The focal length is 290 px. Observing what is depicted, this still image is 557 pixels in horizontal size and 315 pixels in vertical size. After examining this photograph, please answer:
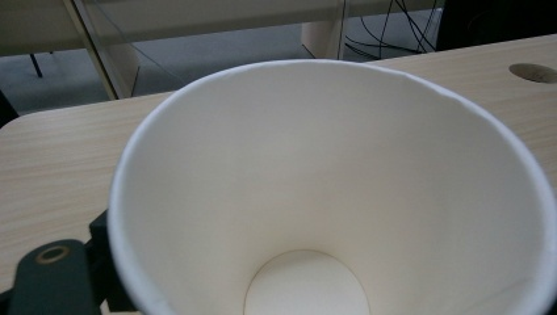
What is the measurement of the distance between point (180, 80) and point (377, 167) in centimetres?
172.9

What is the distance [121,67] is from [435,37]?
1.639 m

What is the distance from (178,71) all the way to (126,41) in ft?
1.385

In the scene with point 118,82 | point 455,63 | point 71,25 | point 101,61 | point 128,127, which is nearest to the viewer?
point 128,127

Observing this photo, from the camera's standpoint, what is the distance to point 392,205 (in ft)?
0.377

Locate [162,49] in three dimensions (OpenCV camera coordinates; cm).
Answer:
(-78.7, -73.6, 192.1)

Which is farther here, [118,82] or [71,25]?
[118,82]

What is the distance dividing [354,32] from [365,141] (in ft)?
6.549

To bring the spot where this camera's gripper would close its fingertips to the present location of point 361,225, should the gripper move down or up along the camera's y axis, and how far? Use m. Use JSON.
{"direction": "down", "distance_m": 0.025}

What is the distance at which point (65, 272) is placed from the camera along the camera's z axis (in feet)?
0.186

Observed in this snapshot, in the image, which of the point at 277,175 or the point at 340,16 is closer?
the point at 277,175

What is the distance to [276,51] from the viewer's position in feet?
6.274

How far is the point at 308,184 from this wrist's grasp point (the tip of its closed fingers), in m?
0.026

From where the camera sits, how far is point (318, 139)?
0.122m

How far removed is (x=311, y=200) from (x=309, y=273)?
0.139 feet

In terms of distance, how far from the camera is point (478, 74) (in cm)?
32.0

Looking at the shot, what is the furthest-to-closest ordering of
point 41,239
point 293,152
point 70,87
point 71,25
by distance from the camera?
point 70,87
point 71,25
point 41,239
point 293,152

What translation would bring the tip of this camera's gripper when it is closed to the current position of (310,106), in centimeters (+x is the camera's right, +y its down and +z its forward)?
(0.3, -2.8, 0.0)

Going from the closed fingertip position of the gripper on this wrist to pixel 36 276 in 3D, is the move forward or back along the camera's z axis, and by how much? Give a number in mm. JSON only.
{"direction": "back", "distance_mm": 58}

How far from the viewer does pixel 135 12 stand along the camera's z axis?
1.230 metres

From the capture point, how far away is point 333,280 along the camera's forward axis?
0.148 metres

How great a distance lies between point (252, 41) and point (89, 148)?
1.965 m

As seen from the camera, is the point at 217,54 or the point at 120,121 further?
the point at 217,54

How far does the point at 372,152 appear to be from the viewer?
0.115 m

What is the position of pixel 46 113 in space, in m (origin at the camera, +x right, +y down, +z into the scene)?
(-0.231, -0.044, 0.281)

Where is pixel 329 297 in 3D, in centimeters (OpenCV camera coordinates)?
(2.6, 7.0, 14.3)

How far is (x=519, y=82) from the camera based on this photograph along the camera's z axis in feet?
0.994
